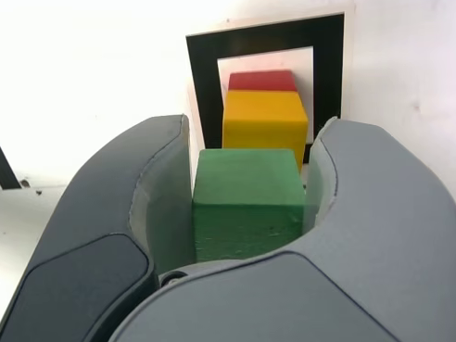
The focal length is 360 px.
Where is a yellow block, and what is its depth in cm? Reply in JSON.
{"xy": [261, 119], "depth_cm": 18.6}
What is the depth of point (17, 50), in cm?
25.3
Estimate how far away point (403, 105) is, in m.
0.24
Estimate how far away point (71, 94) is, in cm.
26.5
